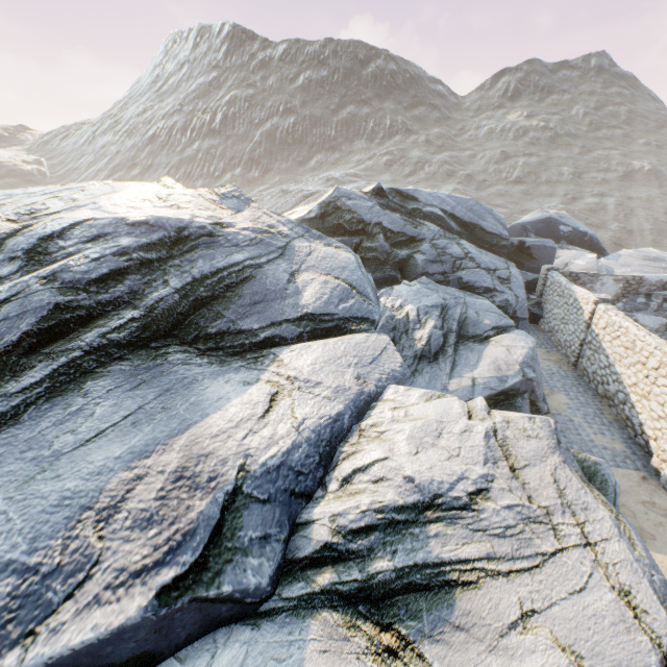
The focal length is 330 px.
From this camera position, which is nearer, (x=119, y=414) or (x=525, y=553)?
(x=525, y=553)

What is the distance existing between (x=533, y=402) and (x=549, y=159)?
7372 cm

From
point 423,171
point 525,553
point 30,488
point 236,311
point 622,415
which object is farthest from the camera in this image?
point 423,171

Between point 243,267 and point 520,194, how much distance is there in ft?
196

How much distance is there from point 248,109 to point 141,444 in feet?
307

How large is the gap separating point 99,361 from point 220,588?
17.8 ft

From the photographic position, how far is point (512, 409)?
9930 millimetres

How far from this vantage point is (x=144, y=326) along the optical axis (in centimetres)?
810

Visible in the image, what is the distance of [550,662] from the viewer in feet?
11.3

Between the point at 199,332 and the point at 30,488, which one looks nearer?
the point at 30,488

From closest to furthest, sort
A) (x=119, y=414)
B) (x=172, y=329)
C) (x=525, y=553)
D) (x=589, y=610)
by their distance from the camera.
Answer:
(x=589, y=610) < (x=525, y=553) < (x=119, y=414) < (x=172, y=329)

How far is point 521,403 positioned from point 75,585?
34.9 ft

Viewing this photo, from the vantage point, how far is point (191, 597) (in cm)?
403

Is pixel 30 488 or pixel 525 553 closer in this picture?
pixel 525 553

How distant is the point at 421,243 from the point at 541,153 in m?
68.8

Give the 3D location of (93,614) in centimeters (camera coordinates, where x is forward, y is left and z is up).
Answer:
(367, 264, -309)

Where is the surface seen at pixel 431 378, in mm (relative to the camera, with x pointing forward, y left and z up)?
(10578, -3124, -1438)

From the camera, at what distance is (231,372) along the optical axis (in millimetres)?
7695

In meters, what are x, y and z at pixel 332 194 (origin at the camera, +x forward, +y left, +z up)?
(18.52, 0.03, 7.72)

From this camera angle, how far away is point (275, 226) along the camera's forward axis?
13.3 metres

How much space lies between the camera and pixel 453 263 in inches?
674

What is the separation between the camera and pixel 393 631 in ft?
13.3

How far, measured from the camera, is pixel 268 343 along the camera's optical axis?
29.8 feet
